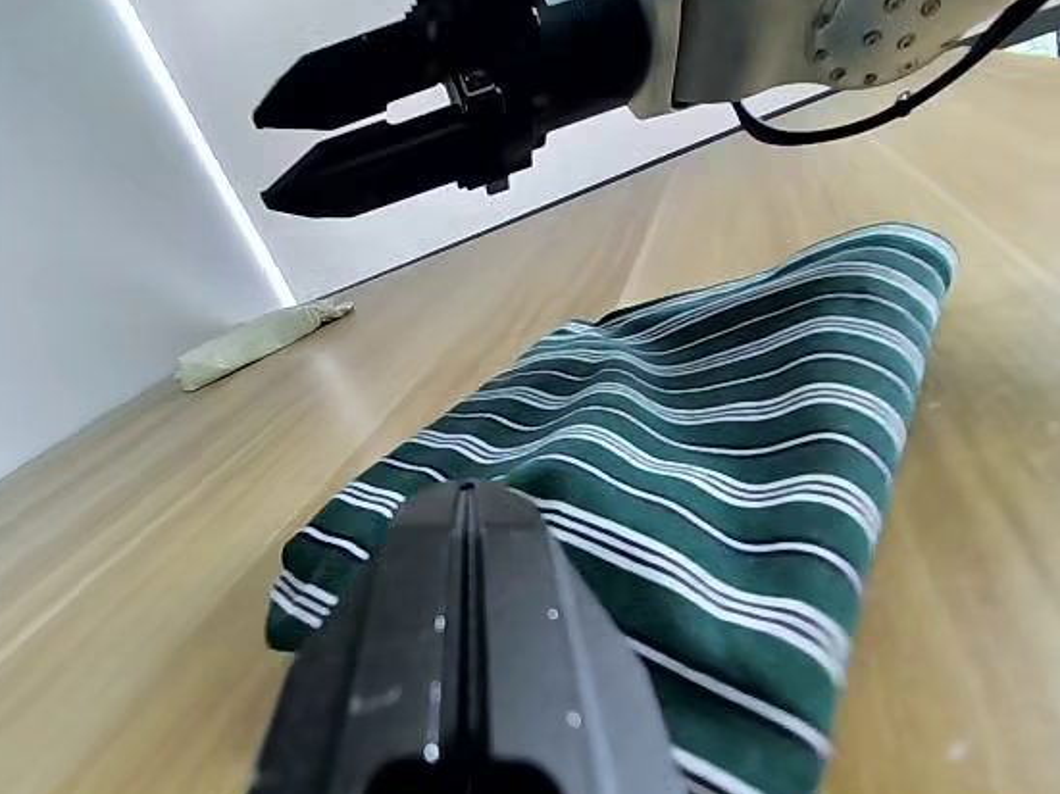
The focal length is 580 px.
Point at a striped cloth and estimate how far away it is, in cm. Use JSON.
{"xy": [703, 439], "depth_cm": 14.9}
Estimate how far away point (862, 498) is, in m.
0.124
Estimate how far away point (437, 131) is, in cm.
22.3
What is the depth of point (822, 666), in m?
0.094
